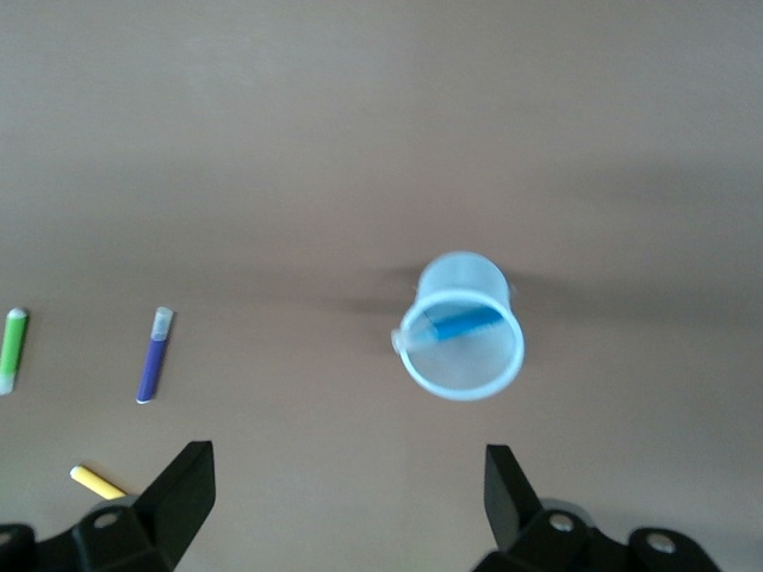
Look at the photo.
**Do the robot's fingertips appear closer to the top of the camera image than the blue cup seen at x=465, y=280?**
no

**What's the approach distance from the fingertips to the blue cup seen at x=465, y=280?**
193 millimetres

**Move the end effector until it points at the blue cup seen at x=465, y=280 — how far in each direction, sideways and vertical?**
right by 74 millimetres, then up by 43 millimetres

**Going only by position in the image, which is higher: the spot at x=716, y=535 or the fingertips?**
the fingertips

